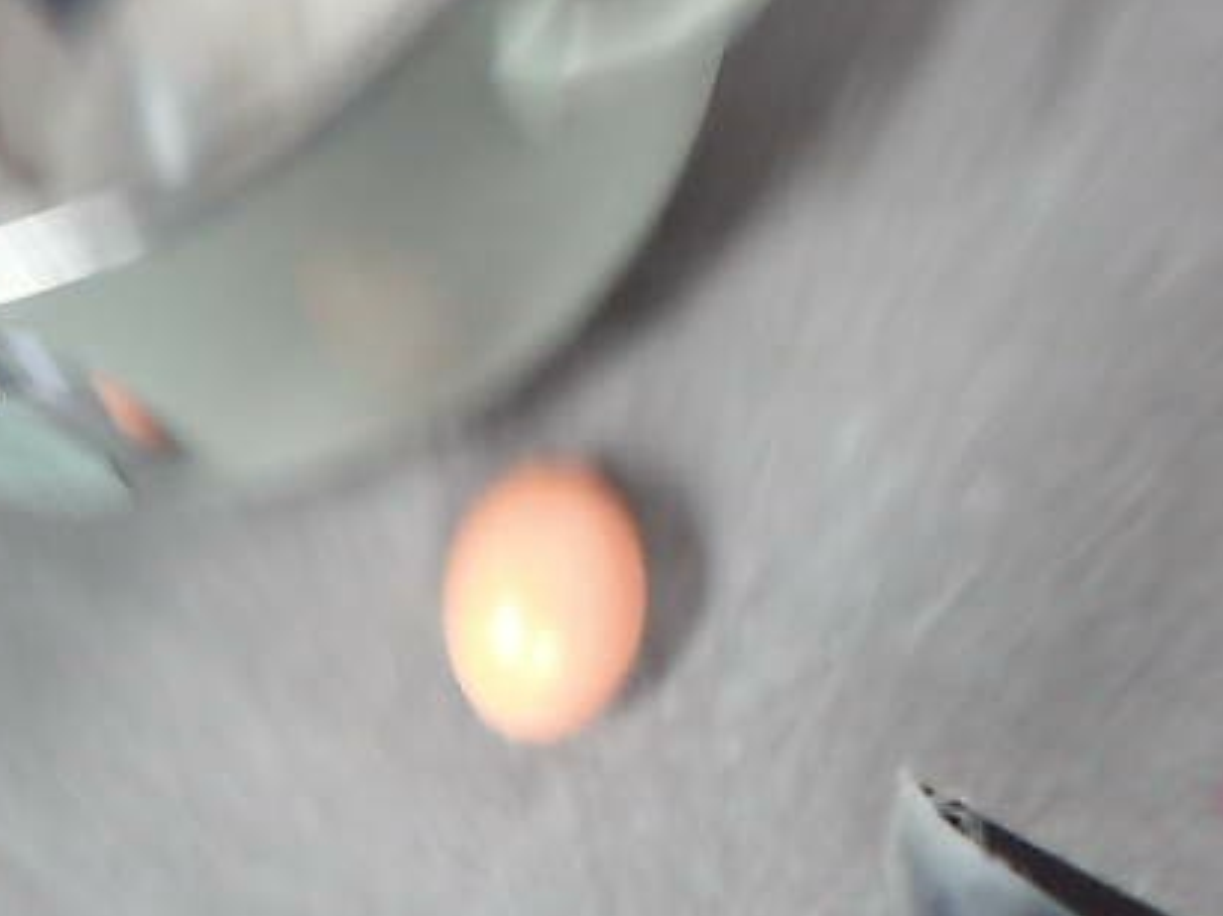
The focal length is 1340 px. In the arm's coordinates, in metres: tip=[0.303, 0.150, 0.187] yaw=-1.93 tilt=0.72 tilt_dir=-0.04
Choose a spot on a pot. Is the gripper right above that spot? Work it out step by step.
Pot: at (409, 144)
Going straight down, the gripper lands at: (660, 900)
Offset right in the image ~ -0.023 m
Offset up in the image ~ 0.114 m
Image right, in the arm's axes = (cos(yaw), sin(yaw)) = (cos(-1.93), sin(-1.93)) = (-0.352, -0.936)
Image up, in the arm's axes = (-sin(yaw), cos(yaw)) = (0.936, -0.352)
Move = offset right * image right + offset up * image up = -0.023 * (-0.352, -0.936) + 0.114 * (0.936, -0.352) = (0.115, -0.019) m
Target = tip + move = (0.303, 0.150) + (0.115, -0.019) = (0.418, 0.131) m
Distance to move = sqrt(0.115**2 + (-0.019)**2) = 0.117 m
Lined up (within 0.02 m)? 0.117 >= 0.02, so no
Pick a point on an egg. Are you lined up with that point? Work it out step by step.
Egg: at (546, 575)
Going straight down, the gripper lands at: (660, 900)
Offset right in the image ~ -0.016 m
Offset up in the image ~ 0.062 m
Image right, in the arm's axes = (cos(yaw), sin(yaw)) = (cos(-1.93), sin(-1.93)) = (-0.352, -0.936)
Image up, in the arm's axes = (-sin(yaw), cos(yaw)) = (0.936, -0.352)
Move = offset right * image right + offset up * image up = -0.016 * (-0.352, -0.936) + 0.062 * (0.936, -0.352) = (0.064, -0.007) m
Target = tip + move = (0.303, 0.150) + (0.064, -0.007) = (0.367, 0.143) m
Distance to move = sqrt(0.064**2 + (-0.007)**2) = 0.064 m
Lined up (within 0.02 m)? 0.064 >= 0.02, so no
